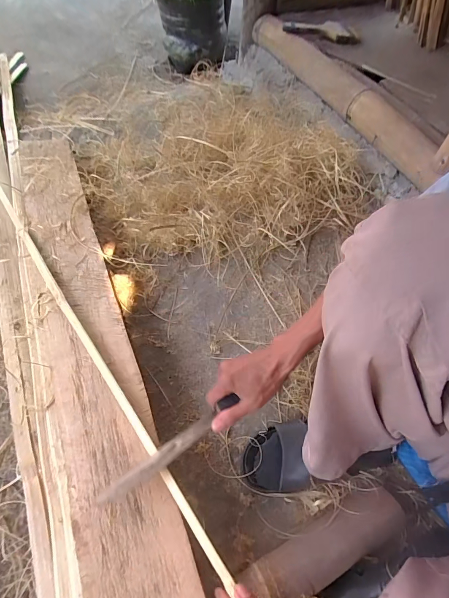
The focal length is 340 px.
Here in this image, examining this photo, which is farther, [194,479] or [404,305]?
[194,479]

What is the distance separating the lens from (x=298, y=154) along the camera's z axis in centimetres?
81.7

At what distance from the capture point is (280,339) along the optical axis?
1.539 feet

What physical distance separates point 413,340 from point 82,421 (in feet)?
1.494

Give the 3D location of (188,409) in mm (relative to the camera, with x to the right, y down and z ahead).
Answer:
(-61, 204, 589)

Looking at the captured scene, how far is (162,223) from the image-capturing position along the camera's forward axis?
0.821 m

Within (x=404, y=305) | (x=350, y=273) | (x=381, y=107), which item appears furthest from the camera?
(x=381, y=107)

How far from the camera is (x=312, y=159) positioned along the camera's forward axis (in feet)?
2.582

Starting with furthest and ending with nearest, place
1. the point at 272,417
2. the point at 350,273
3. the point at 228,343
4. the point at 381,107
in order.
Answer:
1. the point at 381,107
2. the point at 228,343
3. the point at 272,417
4. the point at 350,273

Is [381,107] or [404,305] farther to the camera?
[381,107]

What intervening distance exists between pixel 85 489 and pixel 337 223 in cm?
74.5

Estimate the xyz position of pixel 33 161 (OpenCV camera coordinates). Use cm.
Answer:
(-44.1, -31.2, 84.5)

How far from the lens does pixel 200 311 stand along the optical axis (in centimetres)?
70.3

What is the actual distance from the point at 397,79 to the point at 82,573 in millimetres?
1200

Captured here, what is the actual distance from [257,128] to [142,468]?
2.596 feet

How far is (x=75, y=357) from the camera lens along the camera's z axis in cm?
54.5

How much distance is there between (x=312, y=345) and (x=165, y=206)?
553mm

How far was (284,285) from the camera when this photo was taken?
750 mm

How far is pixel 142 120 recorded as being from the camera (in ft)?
3.410

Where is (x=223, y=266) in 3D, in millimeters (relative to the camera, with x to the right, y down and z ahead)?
(3, -63, 747)

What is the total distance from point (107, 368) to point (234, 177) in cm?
52.1

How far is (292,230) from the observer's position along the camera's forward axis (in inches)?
31.28

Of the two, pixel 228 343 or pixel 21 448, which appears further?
pixel 228 343
